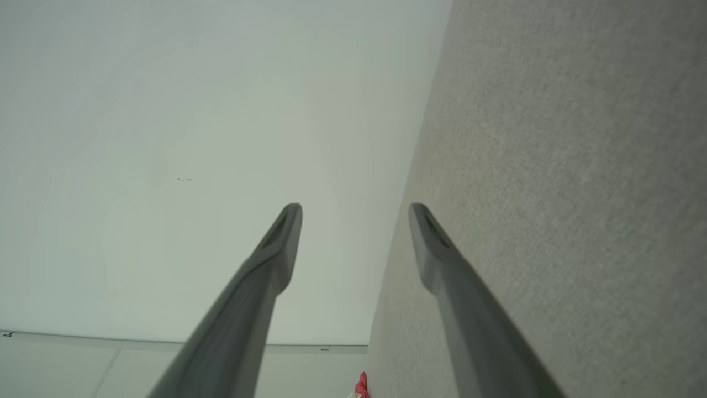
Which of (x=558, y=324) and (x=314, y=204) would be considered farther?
(x=314, y=204)

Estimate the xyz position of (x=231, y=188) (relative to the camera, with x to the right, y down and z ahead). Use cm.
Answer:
(-32.1, -1.8, 70.7)

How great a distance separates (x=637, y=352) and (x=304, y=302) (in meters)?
0.958

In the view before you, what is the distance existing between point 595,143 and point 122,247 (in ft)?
3.577

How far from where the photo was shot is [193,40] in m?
0.527

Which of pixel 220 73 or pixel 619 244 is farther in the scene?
pixel 220 73

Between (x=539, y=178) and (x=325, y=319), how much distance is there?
1.007m

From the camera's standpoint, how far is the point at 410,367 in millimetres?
363

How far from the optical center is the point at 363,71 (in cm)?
56.1

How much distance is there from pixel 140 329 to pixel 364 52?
131.2 cm

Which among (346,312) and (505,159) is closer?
(505,159)

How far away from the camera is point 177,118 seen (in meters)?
0.605

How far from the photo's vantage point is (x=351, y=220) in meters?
0.770

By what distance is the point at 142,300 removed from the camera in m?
0.951

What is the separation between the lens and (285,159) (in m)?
0.667

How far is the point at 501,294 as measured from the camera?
194 millimetres

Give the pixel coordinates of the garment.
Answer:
[361,385]

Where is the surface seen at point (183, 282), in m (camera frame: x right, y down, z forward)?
(-0.575, 0.293, 0.894)
